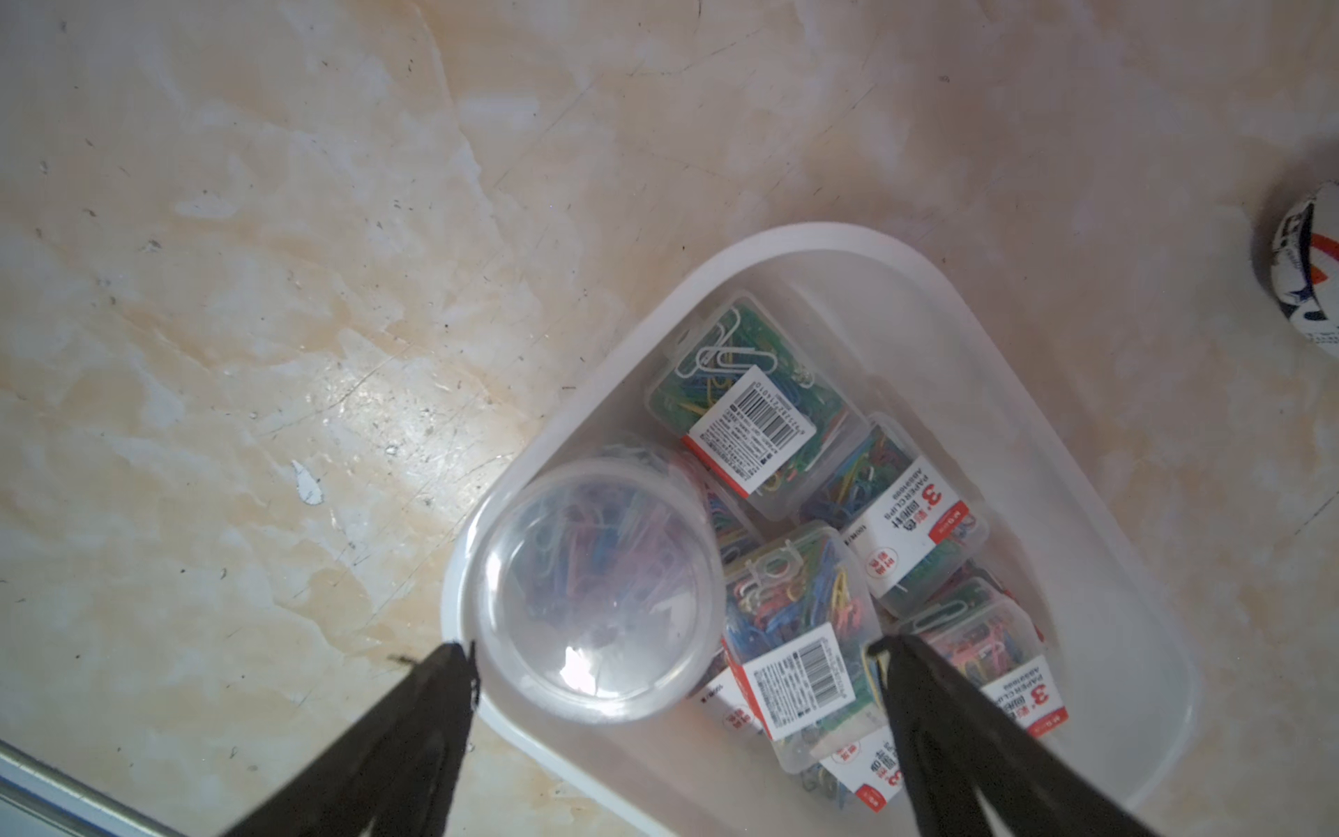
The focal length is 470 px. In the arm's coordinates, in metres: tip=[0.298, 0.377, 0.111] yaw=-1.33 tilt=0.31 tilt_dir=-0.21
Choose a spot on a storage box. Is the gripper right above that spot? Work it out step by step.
Storage box: pixel (942, 341)
Spot straight below the gripper: (666, 625)
Offset right in the image ≈ 0.081 m
Offset up in the image ≈ 0.061 m
Image right, in the arm's axes = (cos(yaw), sin(yaw)) = (cos(-1.33), sin(-1.33)) = (0.238, -0.971)
Image up, in the arm's axes = (-sin(yaw), cos(yaw)) = (0.971, 0.238)
Move = offset right · image right + offset up · image up = 0.081 · (0.238, -0.971) + 0.061 · (0.971, 0.238) = (0.079, -0.064) m
New position = tip + move = (0.298, 0.377) + (0.079, -0.064) = (0.377, 0.313) m
Length of the move = √(0.079² + (-0.064)²) = 0.102 m
Lined up (within 0.02 m)? 0.102 ≥ 0.02, so no
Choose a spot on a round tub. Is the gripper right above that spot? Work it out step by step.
Round tub: pixel (595, 581)
Spot straight below the gripper: (666, 625)
Offset right in the image ≈ -0.017 m
Offset up in the image ≈ 0.009 m
Image right, in the arm's axes = (cos(yaw), sin(yaw)) = (cos(-1.33), sin(-1.33)) = (0.238, -0.971)
Image up, in the arm's axes = (-sin(yaw), cos(yaw)) = (0.971, 0.238)
Move = offset right · image right + offset up · image up = -0.017 · (0.238, -0.971) + 0.009 · (0.971, 0.238) = (0.005, 0.019) m
New position = tip + move = (0.298, 0.377) + (0.005, 0.019) = (0.303, 0.396) m
Length of the move = √(0.005² + 0.019²) = 0.01965 m
Lined up (within 0.02 m)? 0.01965 < 0.02, so yes
